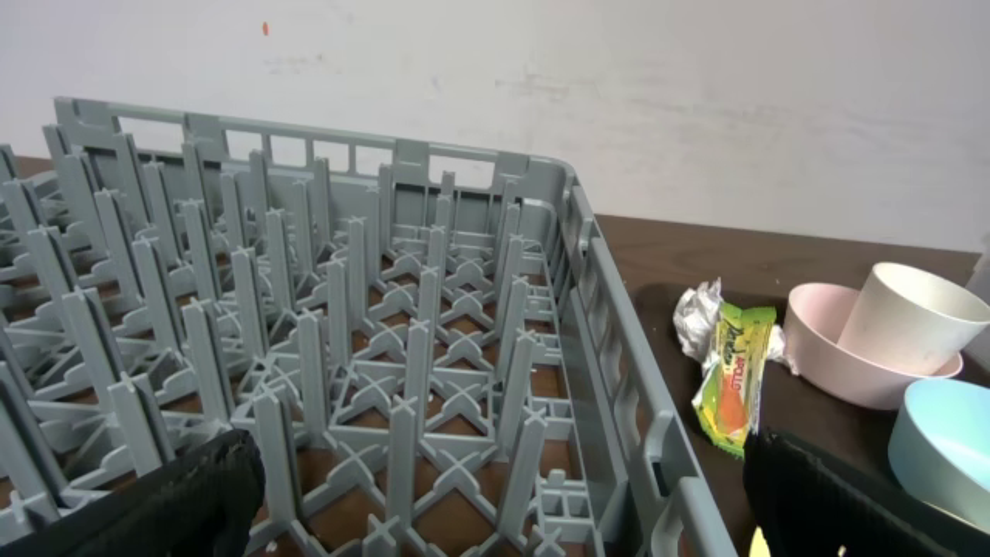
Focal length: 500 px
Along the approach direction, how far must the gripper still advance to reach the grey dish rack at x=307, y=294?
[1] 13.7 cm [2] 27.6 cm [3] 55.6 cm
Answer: [2] 27.6 cm
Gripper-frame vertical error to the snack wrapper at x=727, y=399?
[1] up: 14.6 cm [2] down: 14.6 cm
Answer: [2] down: 14.6 cm
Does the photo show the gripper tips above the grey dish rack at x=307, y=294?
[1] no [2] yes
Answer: [1] no
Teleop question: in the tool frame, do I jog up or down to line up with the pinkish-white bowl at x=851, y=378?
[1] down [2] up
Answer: [1] down
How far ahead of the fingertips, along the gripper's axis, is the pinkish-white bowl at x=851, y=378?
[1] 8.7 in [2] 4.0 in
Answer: [1] 8.7 in
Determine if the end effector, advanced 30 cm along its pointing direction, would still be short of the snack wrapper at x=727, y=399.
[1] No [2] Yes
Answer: [1] No
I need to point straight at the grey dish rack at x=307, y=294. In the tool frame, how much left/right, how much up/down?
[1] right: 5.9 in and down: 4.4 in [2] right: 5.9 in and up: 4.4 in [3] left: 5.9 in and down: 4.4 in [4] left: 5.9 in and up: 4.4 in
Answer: [3] left: 5.9 in and down: 4.4 in
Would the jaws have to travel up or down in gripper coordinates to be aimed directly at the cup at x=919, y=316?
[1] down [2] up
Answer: [1] down
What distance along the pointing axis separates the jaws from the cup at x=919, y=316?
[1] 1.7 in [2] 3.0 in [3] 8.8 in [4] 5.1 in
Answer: [3] 8.8 in
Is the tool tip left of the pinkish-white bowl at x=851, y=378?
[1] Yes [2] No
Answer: [1] Yes
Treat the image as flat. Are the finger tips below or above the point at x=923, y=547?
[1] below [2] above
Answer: [2] above
